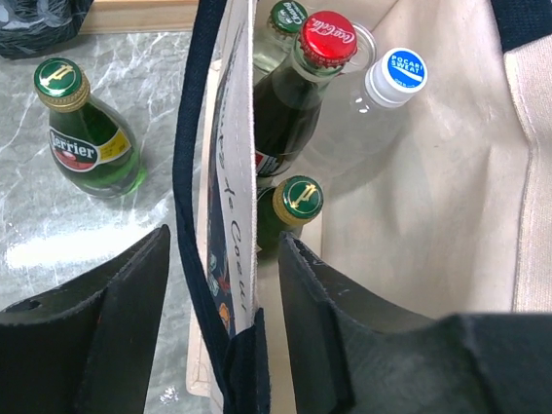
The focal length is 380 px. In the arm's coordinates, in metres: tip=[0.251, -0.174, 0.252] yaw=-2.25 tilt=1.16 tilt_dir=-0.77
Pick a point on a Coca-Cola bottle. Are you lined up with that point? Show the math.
Coca-Cola bottle: pixel (289, 95)
Spot straight below the gripper: (184, 274)
Error right in the image ≈ 0.040 m
Error up in the image ≈ 0.087 m
Image right, in the arm's axes = (cos(yaw), sin(yaw)) = (cos(-2.25), sin(-2.25)) = (-0.628, -0.778)
Image up, in the arm's axes = (-sin(yaw), cos(yaw)) = (0.778, -0.628)
Move = error right × image right + error up × image up = 0.040 × (-0.628, -0.778) + 0.087 × (0.778, -0.628) = (0.043, -0.086) m
Goal = tip + move = (0.251, -0.174) + (0.043, -0.086) = (0.294, -0.260) m
Length of the move = √(0.043² + (-0.086)²) = 0.096 m
Lined up (within 0.02 m)? 0.096 ≥ 0.02, so no
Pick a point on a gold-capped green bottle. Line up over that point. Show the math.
Gold-capped green bottle: pixel (94, 151)
Spot straight below the gripper: (184, 274)
Error right in the image ≈ -0.075 m
Error up in the image ≈ 0.076 m
Image right, in the arm's axes = (cos(yaw), sin(yaw)) = (cos(-2.25), sin(-2.25)) = (-0.628, -0.778)
Image up, in the arm's axes = (-sin(yaw), cos(yaw)) = (0.778, -0.628)
Move = error right × image right + error up × image up = -0.075 × (-0.628, -0.778) + 0.076 × (0.778, -0.628) = (0.106, 0.011) m
Goal = tip + move = (0.251, -0.174) + (0.106, 0.011) = (0.357, -0.163) m
Length of the move = √(0.106² + 0.011²) = 0.107 m
Already lined up (within 0.02 m)? 0.107 ≥ 0.02, so no
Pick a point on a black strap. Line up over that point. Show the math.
Black strap: pixel (520, 1)
Spot straight below the gripper: (184, 274)
Error right in the image ≈ 0.154 m
Error up in the image ≈ 0.132 m
Image right, in the arm's axes = (cos(yaw), sin(yaw)) = (cos(-2.25), sin(-2.25)) = (-0.628, -0.778)
Image up, in the arm's axes = (-sin(yaw), cos(yaw)) = (0.778, -0.628)
Move = error right × image right + error up × image up = 0.154 × (-0.628, -0.778) + 0.132 × (0.778, -0.628) = (0.006, -0.203) m
Goal = tip + move = (0.251, -0.174) + (0.006, -0.203) = (0.257, -0.377) m
Length of the move = √(0.006² + (-0.203)²) = 0.203 m
Already lined up (within 0.02 m)? 0.203 ≥ 0.02, so no
